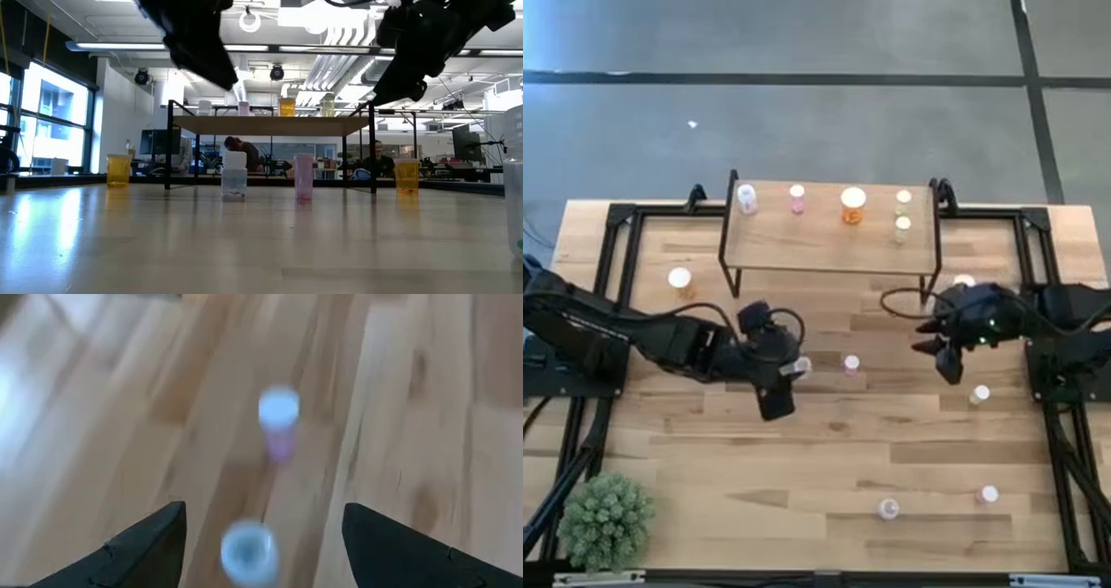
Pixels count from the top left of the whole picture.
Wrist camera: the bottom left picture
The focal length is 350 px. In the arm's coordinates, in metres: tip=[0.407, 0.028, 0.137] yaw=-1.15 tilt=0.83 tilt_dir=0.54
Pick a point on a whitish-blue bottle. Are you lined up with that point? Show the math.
Whitish-blue bottle: pixel (249, 554)
Where the gripper would land if it went straight down: (284, 584)
Error right in the image ≈ -0.017 m
Error up in the image ≈ 0.008 m
Image right, in the arm's axes = (cos(yaw), sin(yaw)) = (cos(-1.15), sin(-1.15)) = (0.408, -0.913)
Image up, in the arm's axes = (-sin(yaw), cos(yaw)) = (0.913, 0.408)
Move = error right × image right + error up × image up = -0.017 × (0.408, -0.913) + 0.008 × (0.913, 0.408) = (0.000, 0.019) m
New position = tip + move = (0.407, 0.028) + (0.000, 0.019) = (0.407, 0.047) m
Distance to move = √(0.000² + 0.019²) = 0.019 m
Lined up (within 0.02 m)? 0.019 < 0.02, so yes
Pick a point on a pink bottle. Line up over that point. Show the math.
Pink bottle: pixel (278, 424)
Where the gripper would land if it went straight down: (284, 584)
Error right in the image ≈ 0.003 m
Error up in the image ≈ 0.087 m
Image right, in the arm's axes = (cos(yaw), sin(yaw)) = (cos(-1.15), sin(-1.15)) = (0.408, -0.913)
Image up, in the arm's axes = (-sin(yaw), cos(yaw)) = (0.913, 0.408)
Move = error right × image right + error up × image up = 0.003 × (0.408, -0.913) + 0.087 × (0.913, 0.408) = (0.081, 0.033) m
New position = tip + move = (0.407, 0.028) + (0.081, 0.033) = (0.488, 0.061) m
Distance to move = √(0.081² + 0.033²) = 0.087 m
Lined up to begin with (within 0.02 m)? 0.087 ≥ 0.02, so no
